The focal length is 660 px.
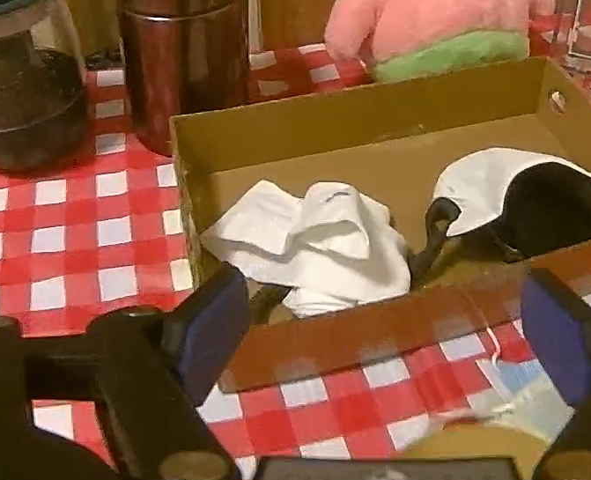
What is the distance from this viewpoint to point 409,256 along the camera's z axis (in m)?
0.456

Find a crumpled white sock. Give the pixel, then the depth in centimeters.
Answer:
(317, 247), 42.0 centimeters

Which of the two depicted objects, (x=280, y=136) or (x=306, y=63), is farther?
(x=306, y=63)

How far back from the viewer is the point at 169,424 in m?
0.076

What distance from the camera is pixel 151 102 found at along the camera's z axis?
531mm

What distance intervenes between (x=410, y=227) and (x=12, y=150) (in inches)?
13.00

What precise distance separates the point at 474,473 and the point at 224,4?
471 mm

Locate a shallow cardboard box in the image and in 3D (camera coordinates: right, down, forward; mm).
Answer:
(370,114), at (62, -103, 535)

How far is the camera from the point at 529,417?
0.367m

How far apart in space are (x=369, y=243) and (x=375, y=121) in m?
0.182

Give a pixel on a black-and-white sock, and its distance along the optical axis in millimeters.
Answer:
(537, 203), 416 millimeters

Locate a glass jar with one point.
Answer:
(13,70)

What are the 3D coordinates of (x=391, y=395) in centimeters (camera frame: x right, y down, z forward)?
(5.7, 9.8, 40.2)

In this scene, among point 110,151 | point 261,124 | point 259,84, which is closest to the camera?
point 261,124

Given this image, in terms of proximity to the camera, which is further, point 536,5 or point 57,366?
point 536,5

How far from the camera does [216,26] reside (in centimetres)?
49.2

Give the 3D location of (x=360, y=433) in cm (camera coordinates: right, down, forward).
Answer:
(3.6, 11.8, 38.6)

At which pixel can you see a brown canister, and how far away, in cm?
(180, 26), 47.9 cm

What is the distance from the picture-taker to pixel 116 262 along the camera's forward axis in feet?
1.567

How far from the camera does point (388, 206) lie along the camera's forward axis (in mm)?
509

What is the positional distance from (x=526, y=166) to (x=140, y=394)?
38.2cm

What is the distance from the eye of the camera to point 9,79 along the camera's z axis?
47.7 cm
